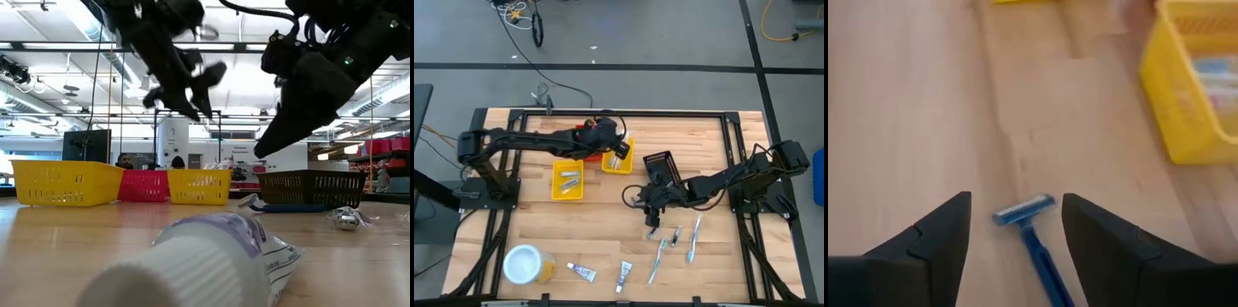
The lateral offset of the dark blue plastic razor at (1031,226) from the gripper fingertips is 1.1 cm right.
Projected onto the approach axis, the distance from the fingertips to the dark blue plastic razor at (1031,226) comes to 5.0 cm.
